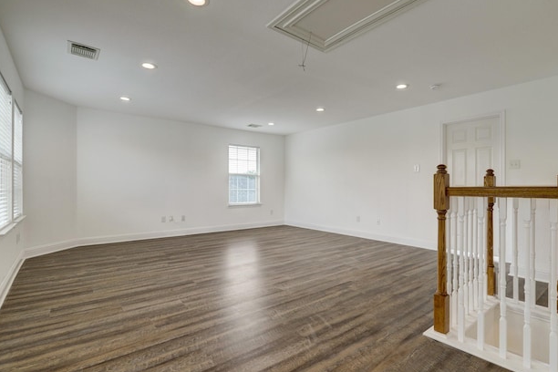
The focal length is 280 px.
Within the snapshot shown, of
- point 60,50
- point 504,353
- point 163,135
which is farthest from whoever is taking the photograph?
point 163,135

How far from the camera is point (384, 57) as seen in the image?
9.70 feet

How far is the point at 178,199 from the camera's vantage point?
6.01 metres

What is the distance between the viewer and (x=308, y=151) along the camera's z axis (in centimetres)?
702

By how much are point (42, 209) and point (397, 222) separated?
235 inches

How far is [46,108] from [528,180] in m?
7.09

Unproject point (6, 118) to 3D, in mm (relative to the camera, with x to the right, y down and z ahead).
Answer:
(-2975, -734, 3061)

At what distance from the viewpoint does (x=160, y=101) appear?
15.0 ft

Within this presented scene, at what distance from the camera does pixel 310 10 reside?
217 centimetres

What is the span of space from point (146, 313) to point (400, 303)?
226 centimetres

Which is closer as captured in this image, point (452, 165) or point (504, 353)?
point (504, 353)

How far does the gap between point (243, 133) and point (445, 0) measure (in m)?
5.39

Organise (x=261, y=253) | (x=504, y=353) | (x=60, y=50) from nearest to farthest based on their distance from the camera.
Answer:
1. (x=504, y=353)
2. (x=60, y=50)
3. (x=261, y=253)

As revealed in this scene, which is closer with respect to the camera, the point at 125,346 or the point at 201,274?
the point at 125,346

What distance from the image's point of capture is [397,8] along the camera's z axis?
211 centimetres

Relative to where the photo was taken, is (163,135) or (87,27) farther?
(163,135)

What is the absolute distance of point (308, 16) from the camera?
2.26 meters

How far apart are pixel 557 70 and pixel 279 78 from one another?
10.9 feet

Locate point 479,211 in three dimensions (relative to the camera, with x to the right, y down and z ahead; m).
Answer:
(1.42, 0.18, 1.96)

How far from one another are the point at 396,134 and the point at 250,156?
359cm

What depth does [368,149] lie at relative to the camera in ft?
18.5

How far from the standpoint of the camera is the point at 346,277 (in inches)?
128

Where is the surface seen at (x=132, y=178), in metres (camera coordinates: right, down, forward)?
(-2.86, -0.15, 5.47)
